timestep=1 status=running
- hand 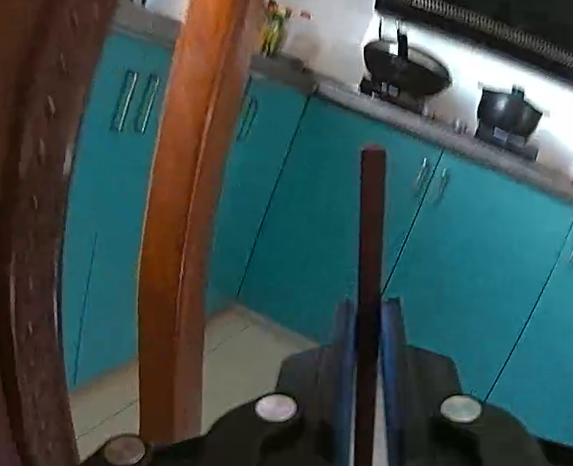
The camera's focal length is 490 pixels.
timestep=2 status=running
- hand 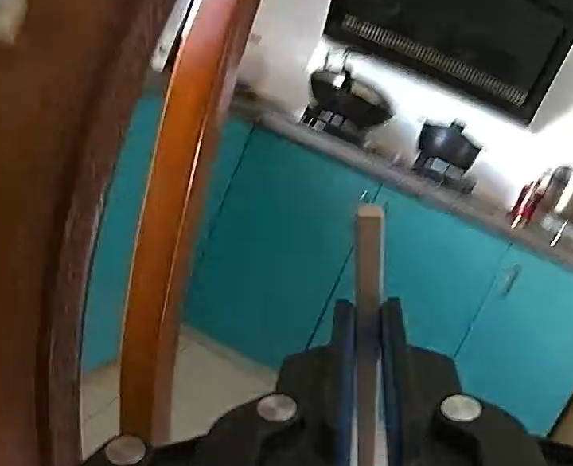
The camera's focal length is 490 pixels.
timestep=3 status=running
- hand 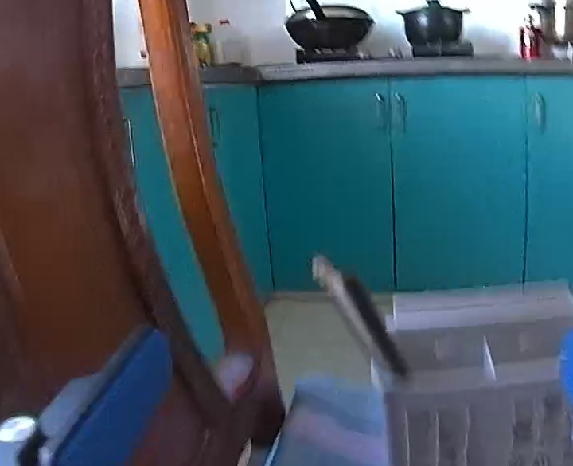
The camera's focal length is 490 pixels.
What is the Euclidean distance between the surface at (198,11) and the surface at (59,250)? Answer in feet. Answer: 6.7
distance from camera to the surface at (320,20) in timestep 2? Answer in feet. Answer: 6.0
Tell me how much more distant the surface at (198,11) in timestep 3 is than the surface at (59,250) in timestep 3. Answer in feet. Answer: 5.8
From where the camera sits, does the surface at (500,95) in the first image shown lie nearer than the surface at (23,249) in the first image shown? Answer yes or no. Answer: No.
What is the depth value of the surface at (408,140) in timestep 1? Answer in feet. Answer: 4.3
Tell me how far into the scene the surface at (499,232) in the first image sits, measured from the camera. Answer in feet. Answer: 4.1
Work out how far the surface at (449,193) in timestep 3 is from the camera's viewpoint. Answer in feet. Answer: 4.7
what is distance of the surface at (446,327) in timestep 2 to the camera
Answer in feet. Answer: 4.5
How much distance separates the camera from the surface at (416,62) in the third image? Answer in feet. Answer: 4.4
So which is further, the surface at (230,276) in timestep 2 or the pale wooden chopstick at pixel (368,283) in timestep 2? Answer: surface at (230,276) in timestep 2
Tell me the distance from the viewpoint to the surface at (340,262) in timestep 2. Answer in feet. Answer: 4.7
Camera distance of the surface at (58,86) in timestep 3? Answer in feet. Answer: 0.7
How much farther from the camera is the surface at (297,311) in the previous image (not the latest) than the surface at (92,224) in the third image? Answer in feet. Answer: 4.1
